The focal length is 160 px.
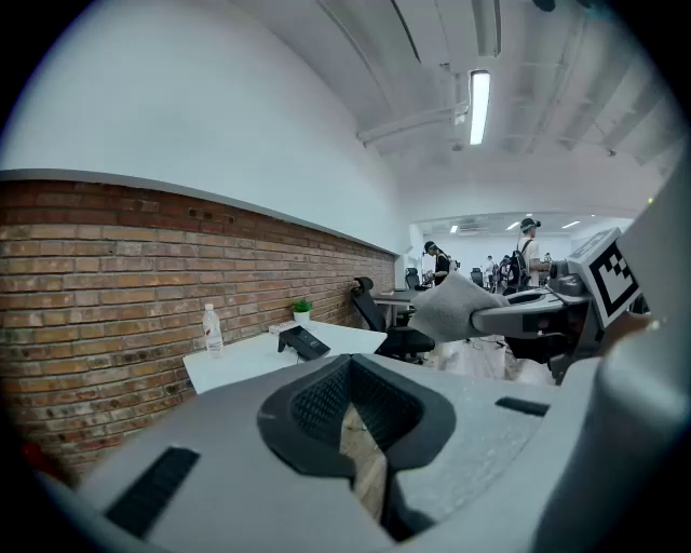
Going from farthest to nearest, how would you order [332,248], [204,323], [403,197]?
[403,197]
[332,248]
[204,323]

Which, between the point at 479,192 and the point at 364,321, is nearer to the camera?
the point at 364,321

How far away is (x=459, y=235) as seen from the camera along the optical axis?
4264 mm

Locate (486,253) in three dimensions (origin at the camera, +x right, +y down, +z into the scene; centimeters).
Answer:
(399.0, -63.6, 384.7)

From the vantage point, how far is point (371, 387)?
0.273ft

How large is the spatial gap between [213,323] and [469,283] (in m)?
0.790

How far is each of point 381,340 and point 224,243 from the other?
0.923 meters

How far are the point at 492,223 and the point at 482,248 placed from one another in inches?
32.24

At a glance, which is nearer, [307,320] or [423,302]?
[423,302]

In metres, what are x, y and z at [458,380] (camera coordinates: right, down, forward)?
(0.057, 0.055, 0.066)

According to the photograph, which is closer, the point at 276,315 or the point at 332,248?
the point at 276,315

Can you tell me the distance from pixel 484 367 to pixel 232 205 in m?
2.643

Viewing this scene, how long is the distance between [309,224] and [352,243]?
0.783m

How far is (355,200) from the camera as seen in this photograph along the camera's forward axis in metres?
1.574

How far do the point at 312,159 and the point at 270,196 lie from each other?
1.712 ft

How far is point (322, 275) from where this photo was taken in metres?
1.343

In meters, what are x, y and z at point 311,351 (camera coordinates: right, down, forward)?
(-0.141, 0.300, 0.599)

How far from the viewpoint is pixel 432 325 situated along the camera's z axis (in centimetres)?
20.2

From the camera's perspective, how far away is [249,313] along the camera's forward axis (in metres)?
0.800

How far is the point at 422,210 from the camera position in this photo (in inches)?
116.54

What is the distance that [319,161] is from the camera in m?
1.091

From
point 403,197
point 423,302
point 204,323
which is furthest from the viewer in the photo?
point 403,197

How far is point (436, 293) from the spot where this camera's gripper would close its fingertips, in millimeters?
141

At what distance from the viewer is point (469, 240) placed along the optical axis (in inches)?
161.85

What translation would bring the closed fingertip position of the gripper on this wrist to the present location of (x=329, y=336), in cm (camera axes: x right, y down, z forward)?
(-10.3, 27.6, 73.4)

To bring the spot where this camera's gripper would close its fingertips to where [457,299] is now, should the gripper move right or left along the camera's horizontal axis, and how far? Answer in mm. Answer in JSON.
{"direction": "right", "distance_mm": 127}

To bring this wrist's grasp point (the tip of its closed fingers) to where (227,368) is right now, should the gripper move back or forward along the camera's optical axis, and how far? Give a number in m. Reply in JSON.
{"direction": "forward", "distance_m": 0.368}
